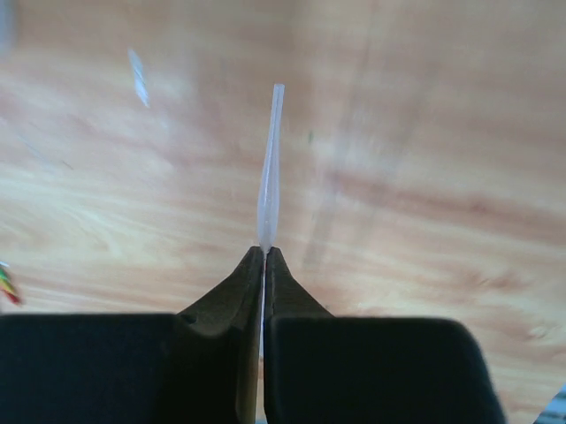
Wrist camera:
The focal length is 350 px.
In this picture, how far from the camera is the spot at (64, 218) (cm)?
25cm

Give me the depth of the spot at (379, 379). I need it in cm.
3cm

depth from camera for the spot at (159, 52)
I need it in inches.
8in

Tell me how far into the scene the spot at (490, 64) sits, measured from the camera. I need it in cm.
19cm

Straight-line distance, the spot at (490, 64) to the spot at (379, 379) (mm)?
222mm

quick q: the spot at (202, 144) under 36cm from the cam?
Yes

